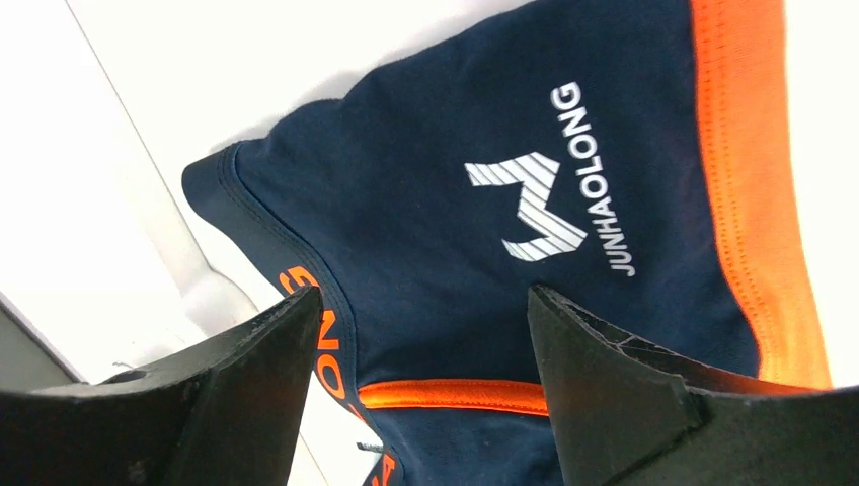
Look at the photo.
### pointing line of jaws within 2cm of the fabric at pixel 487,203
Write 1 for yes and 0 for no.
0

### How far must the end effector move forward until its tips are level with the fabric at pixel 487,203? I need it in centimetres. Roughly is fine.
That'd be 1cm.

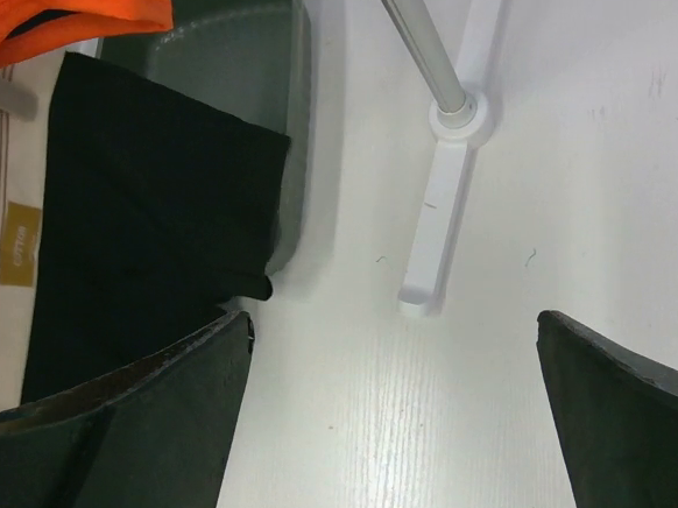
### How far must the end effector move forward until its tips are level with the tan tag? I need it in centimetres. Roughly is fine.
That'd be 15cm.

